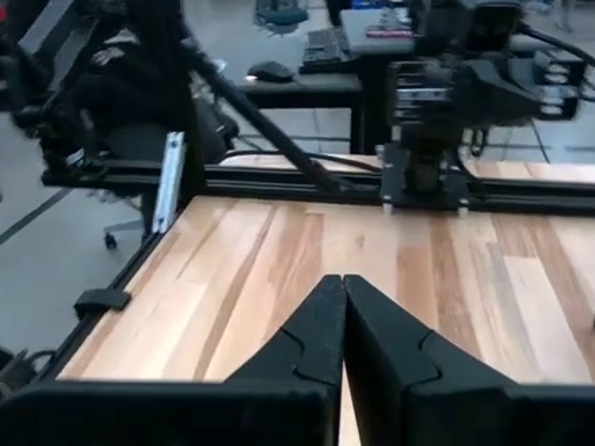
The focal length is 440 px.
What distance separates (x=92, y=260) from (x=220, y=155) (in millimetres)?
1488

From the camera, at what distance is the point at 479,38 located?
0.40 meters

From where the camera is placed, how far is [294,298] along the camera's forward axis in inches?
19.79

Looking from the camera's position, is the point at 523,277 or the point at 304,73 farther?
the point at 304,73

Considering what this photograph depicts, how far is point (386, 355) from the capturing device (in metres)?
0.07

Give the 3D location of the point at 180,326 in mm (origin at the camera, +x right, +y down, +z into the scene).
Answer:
(-125, 110, 475)

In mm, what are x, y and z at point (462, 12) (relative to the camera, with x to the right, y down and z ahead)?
(154, -195, 404)

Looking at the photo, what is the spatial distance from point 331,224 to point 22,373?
0.40 m

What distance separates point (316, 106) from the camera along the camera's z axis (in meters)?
1.02

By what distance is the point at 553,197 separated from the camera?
25.12 inches

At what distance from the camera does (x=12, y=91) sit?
2.033 ft

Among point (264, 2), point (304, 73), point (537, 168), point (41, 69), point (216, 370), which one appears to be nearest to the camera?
point (216, 370)

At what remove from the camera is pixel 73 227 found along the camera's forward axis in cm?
226.8

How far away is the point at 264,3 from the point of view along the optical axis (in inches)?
183.53

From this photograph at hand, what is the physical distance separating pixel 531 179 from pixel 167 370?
1.915ft

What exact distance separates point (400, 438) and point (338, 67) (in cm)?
105.8

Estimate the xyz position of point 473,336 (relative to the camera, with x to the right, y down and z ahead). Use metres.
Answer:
(0.178, 0.115, 0.444)

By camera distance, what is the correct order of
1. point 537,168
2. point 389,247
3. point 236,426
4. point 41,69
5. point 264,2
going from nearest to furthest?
point 236,426
point 389,247
point 41,69
point 537,168
point 264,2

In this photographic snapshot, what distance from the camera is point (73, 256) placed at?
204.9 centimetres

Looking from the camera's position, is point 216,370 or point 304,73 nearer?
point 216,370

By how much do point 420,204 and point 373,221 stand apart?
7.4 cm

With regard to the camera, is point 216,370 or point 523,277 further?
point 523,277

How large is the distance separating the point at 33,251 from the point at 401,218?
203.2 centimetres
